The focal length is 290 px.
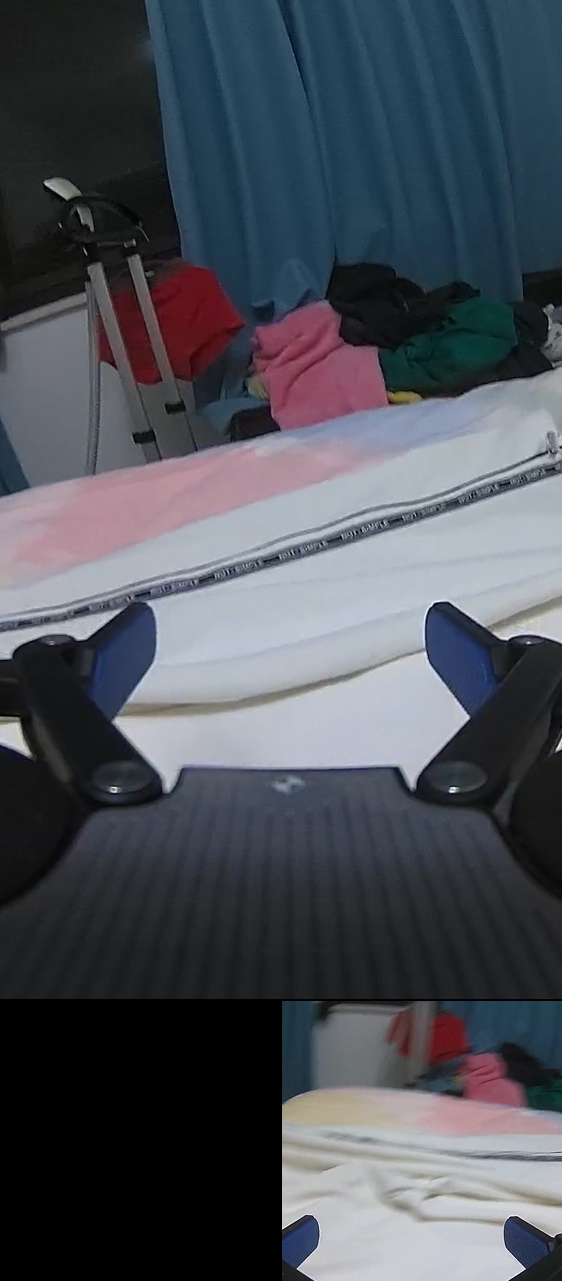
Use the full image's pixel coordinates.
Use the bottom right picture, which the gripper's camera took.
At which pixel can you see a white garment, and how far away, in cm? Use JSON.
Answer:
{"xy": [409, 1181], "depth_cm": 39.7}

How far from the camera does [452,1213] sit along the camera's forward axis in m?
0.349

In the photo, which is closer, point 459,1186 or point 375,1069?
point 459,1186

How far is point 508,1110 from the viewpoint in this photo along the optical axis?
0.790 meters

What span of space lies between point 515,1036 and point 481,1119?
1331 mm

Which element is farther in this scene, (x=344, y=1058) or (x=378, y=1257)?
(x=344, y=1058)

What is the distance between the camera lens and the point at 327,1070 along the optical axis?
205.1 centimetres

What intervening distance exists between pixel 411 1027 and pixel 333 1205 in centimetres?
126.9

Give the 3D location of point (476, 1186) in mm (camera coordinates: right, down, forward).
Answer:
(78, 64, 406)

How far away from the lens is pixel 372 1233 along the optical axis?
1.006 feet

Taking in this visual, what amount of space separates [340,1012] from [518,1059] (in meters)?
1.274

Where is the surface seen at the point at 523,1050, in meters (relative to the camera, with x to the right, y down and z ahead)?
(0.671, -0.600, 1.755)

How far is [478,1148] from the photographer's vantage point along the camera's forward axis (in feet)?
1.806

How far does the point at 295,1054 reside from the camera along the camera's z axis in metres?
1.906

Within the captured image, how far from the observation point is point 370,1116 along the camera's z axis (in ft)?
2.074

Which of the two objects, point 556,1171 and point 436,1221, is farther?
point 556,1171

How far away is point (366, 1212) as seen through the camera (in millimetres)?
333

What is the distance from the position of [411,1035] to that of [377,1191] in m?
1.149
